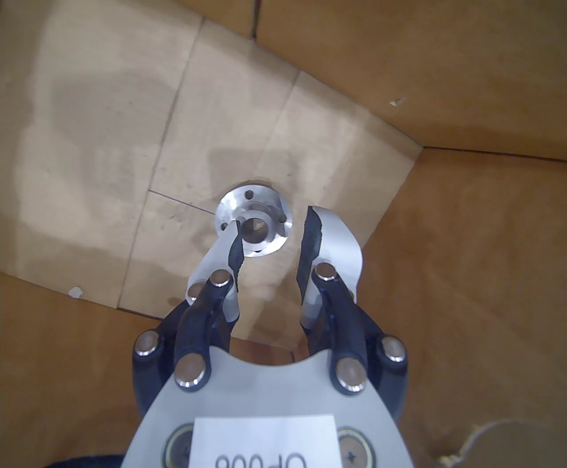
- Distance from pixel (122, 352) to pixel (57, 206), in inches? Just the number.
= 5
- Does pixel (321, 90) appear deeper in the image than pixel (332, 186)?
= No.
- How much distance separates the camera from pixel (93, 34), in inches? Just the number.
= 4
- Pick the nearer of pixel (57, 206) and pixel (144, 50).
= pixel (144, 50)
